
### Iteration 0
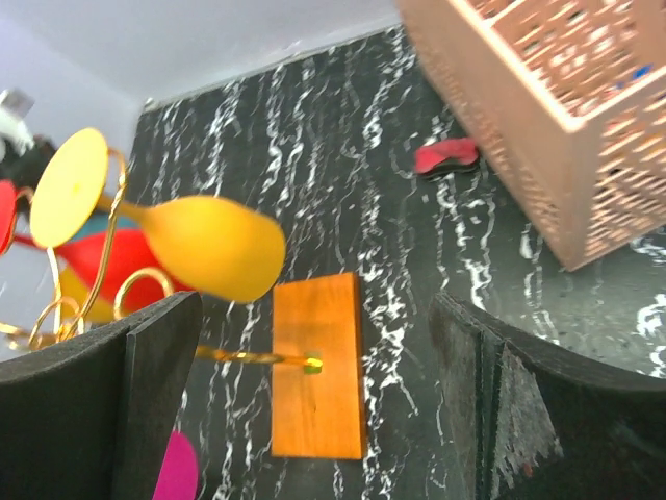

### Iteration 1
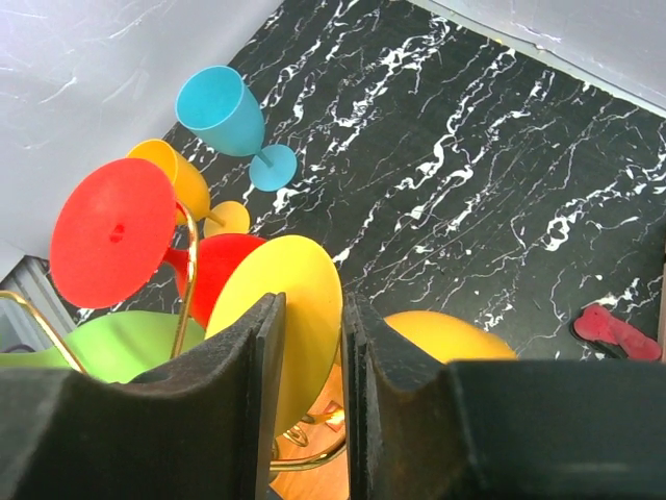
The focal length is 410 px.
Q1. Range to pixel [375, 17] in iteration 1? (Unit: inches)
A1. 24.1 in

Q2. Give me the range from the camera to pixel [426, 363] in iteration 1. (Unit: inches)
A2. 3.2 in


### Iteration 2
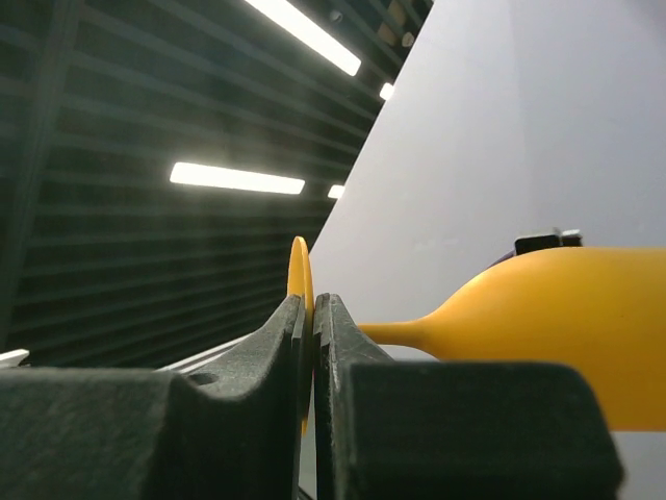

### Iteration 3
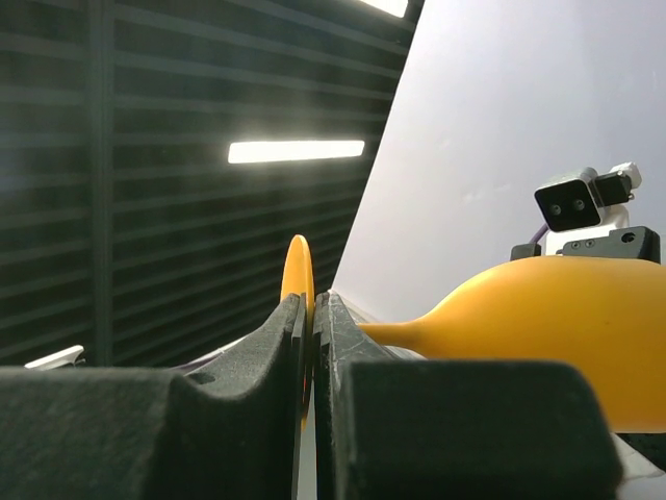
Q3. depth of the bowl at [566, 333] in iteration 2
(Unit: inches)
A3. 5.7 in

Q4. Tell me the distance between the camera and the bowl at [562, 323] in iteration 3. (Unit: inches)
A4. 5.8 in

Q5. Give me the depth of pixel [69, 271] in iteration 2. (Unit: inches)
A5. 72.7 in

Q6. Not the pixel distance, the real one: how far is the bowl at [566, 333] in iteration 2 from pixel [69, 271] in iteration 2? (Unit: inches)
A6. 84.1 in

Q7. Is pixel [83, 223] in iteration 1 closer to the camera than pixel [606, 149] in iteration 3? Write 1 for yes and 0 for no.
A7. 1

